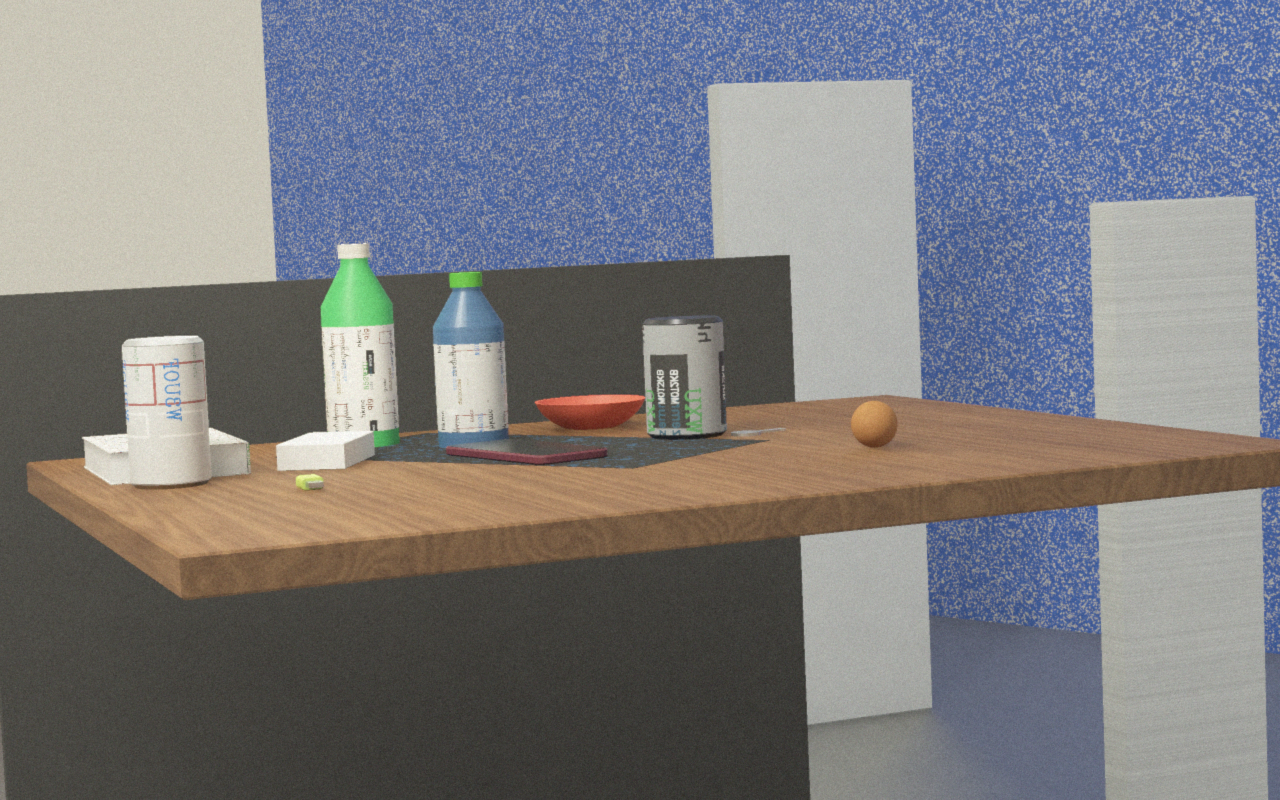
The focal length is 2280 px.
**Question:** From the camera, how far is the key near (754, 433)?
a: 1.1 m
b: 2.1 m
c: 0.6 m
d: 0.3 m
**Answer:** b

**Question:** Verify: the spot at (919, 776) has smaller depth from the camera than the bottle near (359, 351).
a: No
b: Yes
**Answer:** a

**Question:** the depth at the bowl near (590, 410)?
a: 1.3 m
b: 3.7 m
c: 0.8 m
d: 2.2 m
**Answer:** d

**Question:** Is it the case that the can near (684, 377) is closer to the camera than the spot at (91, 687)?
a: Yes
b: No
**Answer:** a

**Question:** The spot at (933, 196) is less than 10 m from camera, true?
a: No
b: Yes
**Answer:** b

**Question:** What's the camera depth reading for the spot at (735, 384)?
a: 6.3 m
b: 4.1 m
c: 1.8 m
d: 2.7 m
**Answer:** d

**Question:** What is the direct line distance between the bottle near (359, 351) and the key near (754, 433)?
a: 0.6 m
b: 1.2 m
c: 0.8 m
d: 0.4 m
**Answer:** d

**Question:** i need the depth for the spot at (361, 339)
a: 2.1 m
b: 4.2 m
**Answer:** a

